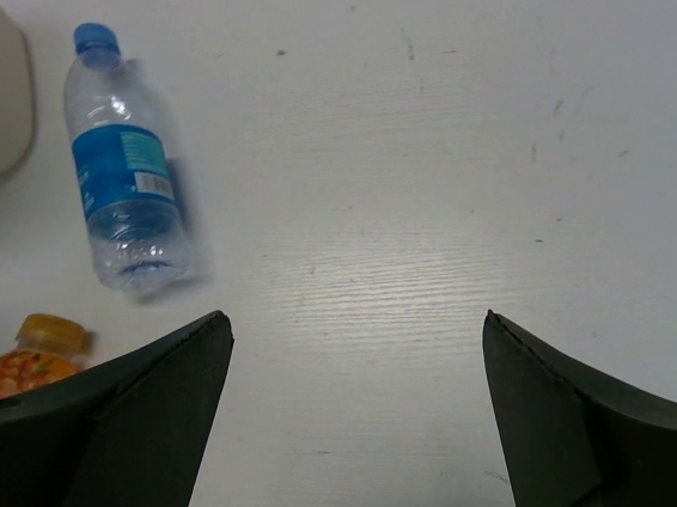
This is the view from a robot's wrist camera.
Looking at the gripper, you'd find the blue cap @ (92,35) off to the left in this shot.
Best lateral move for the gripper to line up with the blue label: left.
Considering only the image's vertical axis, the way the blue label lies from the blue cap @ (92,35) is down.
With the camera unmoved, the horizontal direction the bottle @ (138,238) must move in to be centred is right.
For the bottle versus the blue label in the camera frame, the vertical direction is down.
